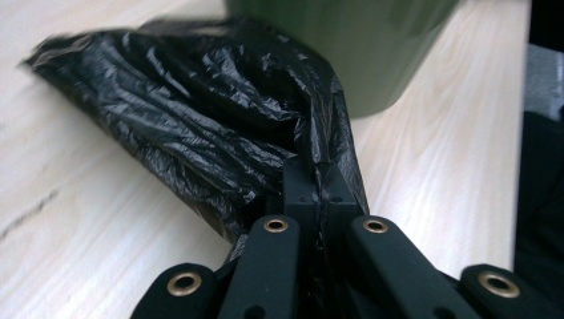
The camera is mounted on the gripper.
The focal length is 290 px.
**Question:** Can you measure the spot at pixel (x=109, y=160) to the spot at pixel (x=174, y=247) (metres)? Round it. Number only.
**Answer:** 0.08

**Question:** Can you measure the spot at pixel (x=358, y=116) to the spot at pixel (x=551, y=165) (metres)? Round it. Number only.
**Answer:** 0.27

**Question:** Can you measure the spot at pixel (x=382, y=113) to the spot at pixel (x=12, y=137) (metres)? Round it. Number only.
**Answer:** 0.28

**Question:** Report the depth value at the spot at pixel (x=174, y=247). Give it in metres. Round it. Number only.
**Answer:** 0.16

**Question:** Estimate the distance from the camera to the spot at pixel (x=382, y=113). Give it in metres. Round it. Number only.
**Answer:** 0.24

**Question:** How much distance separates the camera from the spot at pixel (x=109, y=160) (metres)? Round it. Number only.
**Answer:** 0.20

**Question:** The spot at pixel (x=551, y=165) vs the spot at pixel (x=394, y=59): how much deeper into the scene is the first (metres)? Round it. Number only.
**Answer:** 0.15

